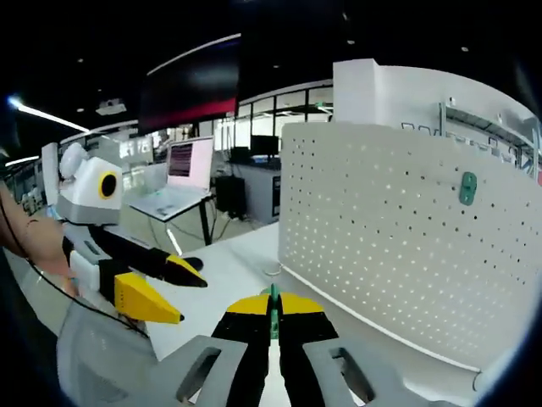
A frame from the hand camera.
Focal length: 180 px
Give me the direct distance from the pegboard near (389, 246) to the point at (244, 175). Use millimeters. 2571 millimeters
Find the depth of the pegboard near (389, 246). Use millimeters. 247 millimeters
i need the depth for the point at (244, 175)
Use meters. 2.668 meters
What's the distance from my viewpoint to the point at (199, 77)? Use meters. 0.493 meters
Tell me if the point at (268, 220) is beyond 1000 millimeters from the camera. yes
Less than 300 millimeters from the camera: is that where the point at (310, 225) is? no
